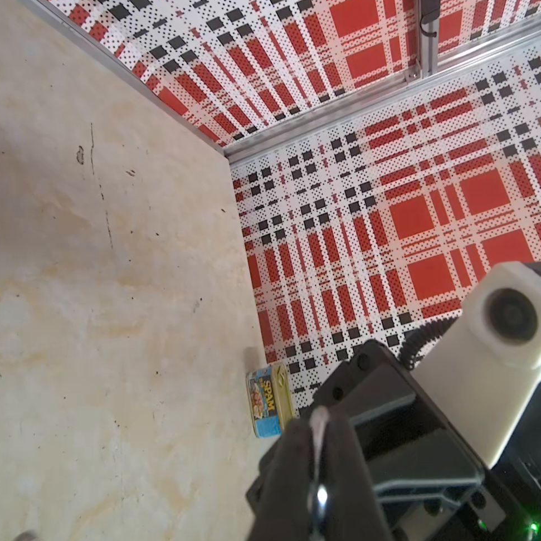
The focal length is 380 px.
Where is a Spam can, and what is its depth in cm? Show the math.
Position in the image: (273, 409)
Edge pixels: (249, 405), (290, 395)
Size in pixels = √((290 - 249)² + (405 - 395)²) = 42 px
True size ≈ 6.6 cm
Depth = focal length × true size / size in pixels = 380 × 6.6 / 42 = 59.7 cm
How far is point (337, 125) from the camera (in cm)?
81.9
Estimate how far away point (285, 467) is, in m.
0.075
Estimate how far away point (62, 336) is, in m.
0.333
